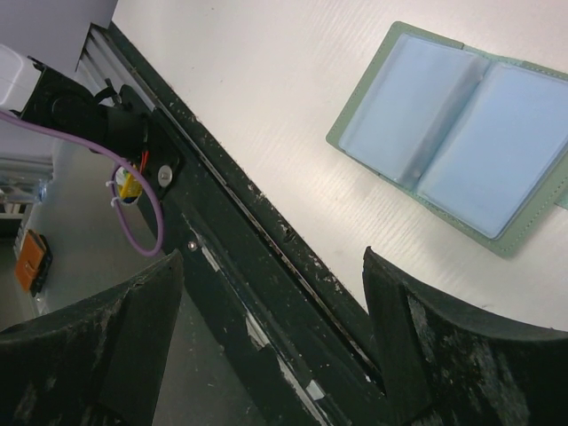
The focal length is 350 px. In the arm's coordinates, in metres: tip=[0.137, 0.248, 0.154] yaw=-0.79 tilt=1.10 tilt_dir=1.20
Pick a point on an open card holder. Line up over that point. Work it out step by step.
Open card holder: pixel (461, 133)
Going straight down, the gripper lands at: (396, 252)
Gap right in the image: about 0.052 m
Gap up in the image: about 0.077 m
Image right, in the arm's axes = (cos(yaw), sin(yaw)) = (cos(-0.79), sin(-0.79)) = (0.704, -0.710)
Image up, in the arm's axes = (-sin(yaw), cos(yaw)) = (0.710, 0.704)
Move = gap right * image right + gap up * image up = 0.052 * (0.704, -0.710) + 0.077 * (0.710, 0.704) = (0.091, 0.017) m
Goal = tip + move = (0.137, 0.248) + (0.091, 0.017) = (0.228, 0.265) m
Length of the move = sqrt(0.091^2 + 0.017^2) = 0.093 m
Lined up before moving (within 0.02 m)? 0.093 >= 0.02, so no
